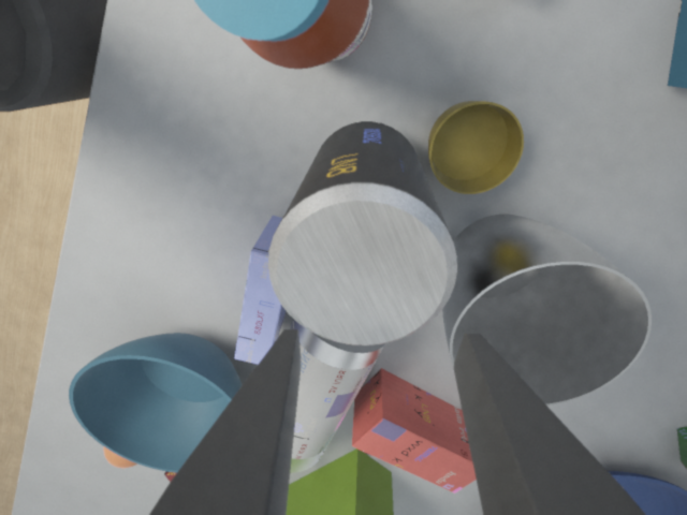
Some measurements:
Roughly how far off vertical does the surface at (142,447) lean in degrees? 16
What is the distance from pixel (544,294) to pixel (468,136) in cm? 11.9
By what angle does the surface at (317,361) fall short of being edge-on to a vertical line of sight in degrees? 70
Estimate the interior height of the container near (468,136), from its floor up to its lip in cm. 1.8
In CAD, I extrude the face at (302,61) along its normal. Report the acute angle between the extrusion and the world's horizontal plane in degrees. 18
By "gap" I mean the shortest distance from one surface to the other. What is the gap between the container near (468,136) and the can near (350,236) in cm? 0.5
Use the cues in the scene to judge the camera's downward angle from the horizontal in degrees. 60
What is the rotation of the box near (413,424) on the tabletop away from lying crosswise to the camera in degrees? 32
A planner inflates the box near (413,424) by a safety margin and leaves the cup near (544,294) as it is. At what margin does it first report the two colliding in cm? 8.7
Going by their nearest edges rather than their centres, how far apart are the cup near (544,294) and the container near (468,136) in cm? 2.0
